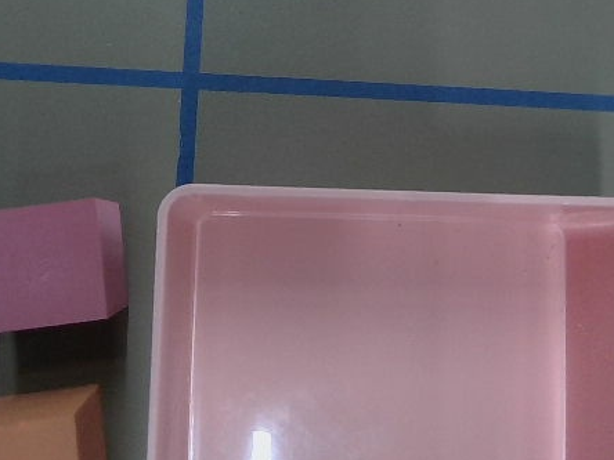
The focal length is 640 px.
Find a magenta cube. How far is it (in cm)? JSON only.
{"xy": [49, 259], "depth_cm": 31.2}
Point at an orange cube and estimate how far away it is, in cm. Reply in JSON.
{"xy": [31, 449], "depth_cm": 30.5}
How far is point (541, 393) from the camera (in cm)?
37.7
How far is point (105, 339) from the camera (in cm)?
36.7
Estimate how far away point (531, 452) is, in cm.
37.3
